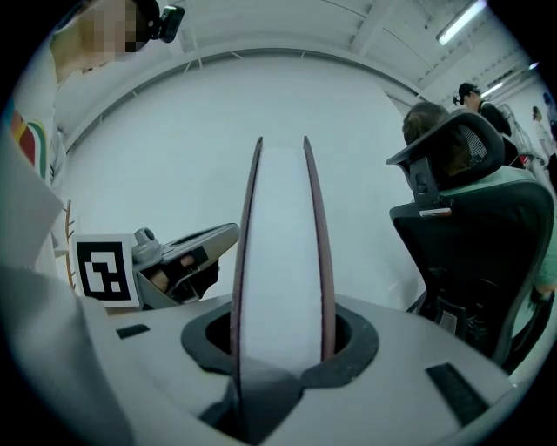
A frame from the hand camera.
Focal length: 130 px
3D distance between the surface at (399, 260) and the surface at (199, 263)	44in
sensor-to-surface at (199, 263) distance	5in
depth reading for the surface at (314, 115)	28in
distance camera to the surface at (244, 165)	25in
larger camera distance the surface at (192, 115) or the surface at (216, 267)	The surface at (192, 115)
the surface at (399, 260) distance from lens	28in
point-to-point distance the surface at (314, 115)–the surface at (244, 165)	23in
